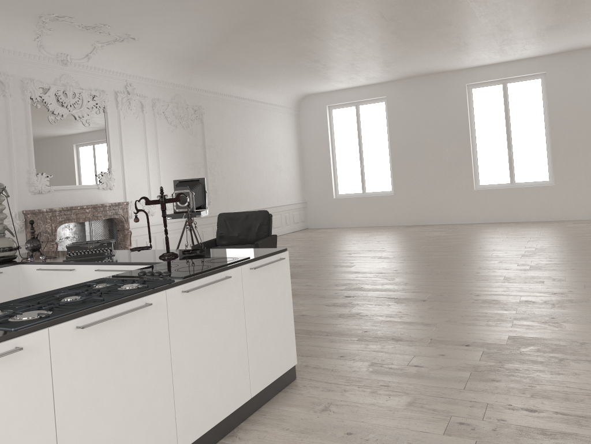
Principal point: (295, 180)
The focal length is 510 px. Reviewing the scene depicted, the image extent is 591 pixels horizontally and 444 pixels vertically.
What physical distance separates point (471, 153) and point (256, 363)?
35.5 ft

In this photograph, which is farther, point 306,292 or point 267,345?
point 306,292

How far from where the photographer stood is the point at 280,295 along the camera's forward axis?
332cm

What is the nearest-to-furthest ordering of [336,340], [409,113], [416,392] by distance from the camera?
[416,392] → [336,340] → [409,113]

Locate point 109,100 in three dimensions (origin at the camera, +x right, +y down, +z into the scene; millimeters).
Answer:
(-3127, -1360, 8599)

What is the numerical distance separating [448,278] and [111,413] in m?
5.03

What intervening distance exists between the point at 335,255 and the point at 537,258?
3280mm

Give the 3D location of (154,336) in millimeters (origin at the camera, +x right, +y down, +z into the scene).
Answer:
(-636, 703, 2309)

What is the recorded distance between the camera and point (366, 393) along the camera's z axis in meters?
3.13

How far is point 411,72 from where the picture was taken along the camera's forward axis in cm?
1255

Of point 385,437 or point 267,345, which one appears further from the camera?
point 267,345

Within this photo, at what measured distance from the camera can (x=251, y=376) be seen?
2.97m

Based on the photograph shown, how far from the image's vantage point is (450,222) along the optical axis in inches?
509

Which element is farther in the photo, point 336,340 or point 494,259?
point 494,259

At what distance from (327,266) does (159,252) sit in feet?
14.8

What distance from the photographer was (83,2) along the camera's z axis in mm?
6464

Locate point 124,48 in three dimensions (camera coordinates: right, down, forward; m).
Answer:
(-2.86, -2.21, 8.56)

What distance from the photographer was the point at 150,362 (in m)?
2.27

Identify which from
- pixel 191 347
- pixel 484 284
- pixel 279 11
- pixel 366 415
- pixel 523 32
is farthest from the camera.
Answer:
pixel 523 32

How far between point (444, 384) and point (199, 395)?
1.55 meters

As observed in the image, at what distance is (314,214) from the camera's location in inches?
578

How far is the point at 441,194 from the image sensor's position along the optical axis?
13003 millimetres

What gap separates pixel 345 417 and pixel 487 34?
8506 mm
